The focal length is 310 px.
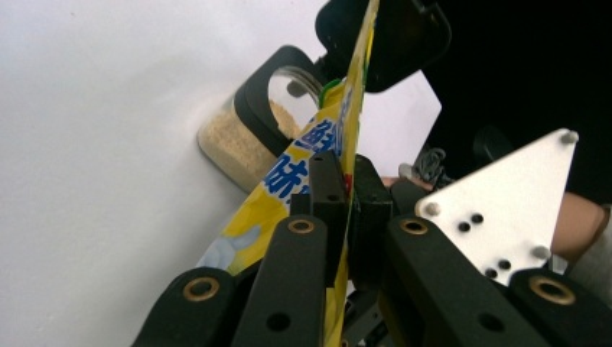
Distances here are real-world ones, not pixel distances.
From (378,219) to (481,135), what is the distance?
44.9cm

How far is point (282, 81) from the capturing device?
31.5 cm

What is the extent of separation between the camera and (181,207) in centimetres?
22.4

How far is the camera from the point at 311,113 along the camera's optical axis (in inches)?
13.00

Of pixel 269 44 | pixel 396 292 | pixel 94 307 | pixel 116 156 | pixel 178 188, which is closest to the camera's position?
pixel 396 292

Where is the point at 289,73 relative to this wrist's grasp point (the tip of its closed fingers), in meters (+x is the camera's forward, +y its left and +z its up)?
(0.108, 0.021, 0.072)

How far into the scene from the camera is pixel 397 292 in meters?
0.073

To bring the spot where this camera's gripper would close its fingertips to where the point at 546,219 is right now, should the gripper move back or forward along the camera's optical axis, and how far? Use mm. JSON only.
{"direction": "forward", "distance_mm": 28}

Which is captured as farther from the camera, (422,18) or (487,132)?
(487,132)

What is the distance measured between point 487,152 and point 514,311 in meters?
0.447

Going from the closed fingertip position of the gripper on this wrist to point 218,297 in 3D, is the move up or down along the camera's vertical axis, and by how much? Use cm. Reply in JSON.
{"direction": "down", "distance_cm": 2.1}

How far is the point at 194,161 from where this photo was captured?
237mm

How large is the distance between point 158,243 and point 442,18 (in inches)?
9.09

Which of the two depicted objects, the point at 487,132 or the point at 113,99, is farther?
the point at 487,132

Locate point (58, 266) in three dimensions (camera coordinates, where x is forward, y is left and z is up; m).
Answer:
(0.173, 0.138, -0.052)

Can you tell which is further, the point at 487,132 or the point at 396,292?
the point at 487,132

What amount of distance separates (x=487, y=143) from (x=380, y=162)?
0.179 meters

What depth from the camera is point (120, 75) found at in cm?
21.9

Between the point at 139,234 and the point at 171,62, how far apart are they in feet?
0.440

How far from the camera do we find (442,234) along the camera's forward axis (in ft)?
0.233

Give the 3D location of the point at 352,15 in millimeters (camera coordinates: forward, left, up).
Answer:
(207, -31, 105)

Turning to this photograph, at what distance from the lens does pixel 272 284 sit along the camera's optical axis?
57 mm

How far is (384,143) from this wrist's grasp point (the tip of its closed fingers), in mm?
307

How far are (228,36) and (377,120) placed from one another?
20.9 centimetres

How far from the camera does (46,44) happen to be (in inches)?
7.70

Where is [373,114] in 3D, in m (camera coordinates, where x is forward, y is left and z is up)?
(0.401, -0.086, 0.075)

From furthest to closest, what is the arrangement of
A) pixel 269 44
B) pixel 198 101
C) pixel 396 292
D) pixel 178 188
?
pixel 269 44, pixel 198 101, pixel 178 188, pixel 396 292
